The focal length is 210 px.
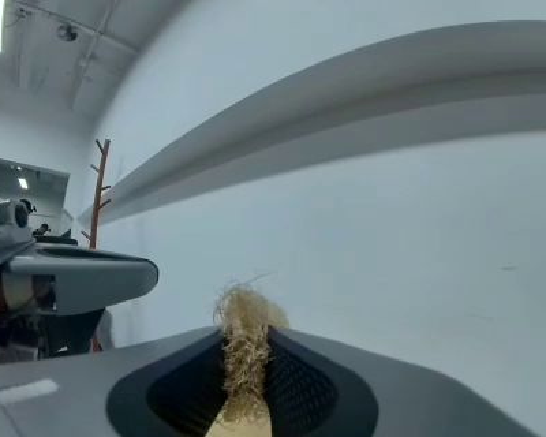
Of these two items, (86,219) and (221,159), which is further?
(86,219)

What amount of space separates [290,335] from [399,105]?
0.536 metres

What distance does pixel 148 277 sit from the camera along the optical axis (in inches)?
4.70

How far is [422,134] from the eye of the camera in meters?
0.385

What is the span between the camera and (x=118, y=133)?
114.4 cm

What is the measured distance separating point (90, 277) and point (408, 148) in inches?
21.15

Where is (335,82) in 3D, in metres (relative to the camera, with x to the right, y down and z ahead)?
(0.145, -0.303, 0.415)

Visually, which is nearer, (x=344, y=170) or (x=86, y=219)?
(x=344, y=170)

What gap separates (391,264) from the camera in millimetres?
392

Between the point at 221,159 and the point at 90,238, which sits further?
the point at 90,238

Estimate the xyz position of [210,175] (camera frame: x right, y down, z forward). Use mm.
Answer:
(-225, -159, 721)

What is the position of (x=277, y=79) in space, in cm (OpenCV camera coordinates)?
(1.7, -30.9, 41.4)

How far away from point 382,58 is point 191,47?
828 millimetres

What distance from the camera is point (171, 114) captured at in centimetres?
68.2

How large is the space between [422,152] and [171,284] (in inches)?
36.76

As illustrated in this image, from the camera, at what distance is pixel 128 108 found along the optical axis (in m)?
1.099

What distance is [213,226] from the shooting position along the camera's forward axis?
0.678 m

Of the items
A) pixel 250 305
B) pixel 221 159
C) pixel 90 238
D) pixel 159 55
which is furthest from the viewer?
pixel 159 55

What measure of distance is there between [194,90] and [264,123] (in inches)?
11.75

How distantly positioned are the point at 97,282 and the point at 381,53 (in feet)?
1.751

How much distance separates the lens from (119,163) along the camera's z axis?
980 mm

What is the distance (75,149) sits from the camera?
2.029 meters

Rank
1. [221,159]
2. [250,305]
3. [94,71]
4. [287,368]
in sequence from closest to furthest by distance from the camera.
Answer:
[287,368]
[250,305]
[221,159]
[94,71]
